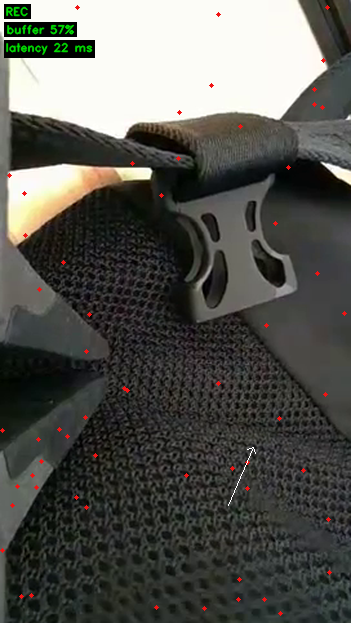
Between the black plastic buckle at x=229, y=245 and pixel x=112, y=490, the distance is 6.7 centimetres.
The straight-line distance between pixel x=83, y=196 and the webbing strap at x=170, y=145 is 3.7 centimetres.
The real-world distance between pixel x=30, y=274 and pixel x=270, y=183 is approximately 7.2 centimetres.
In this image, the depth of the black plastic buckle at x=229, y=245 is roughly 11.1 centimetres.
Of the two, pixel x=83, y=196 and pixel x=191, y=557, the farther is pixel x=83, y=196.
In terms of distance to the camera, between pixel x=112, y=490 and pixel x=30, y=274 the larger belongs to pixel x=112, y=490.
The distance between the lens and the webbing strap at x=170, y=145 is 9.6 centimetres.
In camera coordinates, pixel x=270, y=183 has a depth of 11.1 centimetres.
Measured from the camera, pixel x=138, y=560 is 8.9 centimetres away.
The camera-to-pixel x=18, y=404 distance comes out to 8.0 centimetres.
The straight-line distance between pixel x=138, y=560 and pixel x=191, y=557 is 1.2 centimetres.
